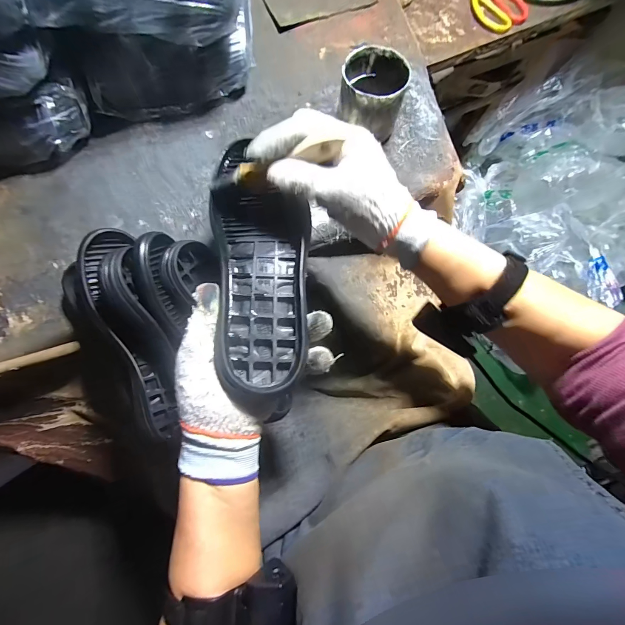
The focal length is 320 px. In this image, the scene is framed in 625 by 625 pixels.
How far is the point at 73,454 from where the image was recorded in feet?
1.95

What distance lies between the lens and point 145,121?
494mm

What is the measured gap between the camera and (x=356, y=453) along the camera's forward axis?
386 millimetres

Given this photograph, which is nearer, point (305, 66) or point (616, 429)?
point (616, 429)

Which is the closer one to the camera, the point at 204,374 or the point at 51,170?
the point at 204,374

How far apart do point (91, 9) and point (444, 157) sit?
1.546 feet

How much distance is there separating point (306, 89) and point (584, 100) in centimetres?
94.6

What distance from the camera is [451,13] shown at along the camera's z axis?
60.8cm

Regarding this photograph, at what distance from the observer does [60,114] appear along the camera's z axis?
1.392ft

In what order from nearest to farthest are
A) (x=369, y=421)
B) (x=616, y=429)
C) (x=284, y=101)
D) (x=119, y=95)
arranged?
(x=616, y=429)
(x=369, y=421)
(x=119, y=95)
(x=284, y=101)

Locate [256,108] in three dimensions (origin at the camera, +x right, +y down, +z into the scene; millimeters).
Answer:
(-88, -321, 504)

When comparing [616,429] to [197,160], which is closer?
[616,429]

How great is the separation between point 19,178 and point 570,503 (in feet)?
2.40

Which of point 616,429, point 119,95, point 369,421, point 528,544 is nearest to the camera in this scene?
point 528,544

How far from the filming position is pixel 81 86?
0.43m

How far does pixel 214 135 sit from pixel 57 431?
22.56 inches

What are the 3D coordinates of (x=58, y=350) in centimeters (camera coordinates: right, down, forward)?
(-34.3, 5.1, 43.2)

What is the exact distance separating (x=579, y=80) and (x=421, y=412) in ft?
3.45

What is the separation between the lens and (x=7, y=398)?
51.5cm

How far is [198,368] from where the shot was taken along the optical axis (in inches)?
10.41

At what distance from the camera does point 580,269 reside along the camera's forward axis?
88.4 centimetres

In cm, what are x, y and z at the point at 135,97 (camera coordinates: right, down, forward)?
(-25.4, -31.0, 45.9)

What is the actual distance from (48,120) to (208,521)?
51.9 centimetres
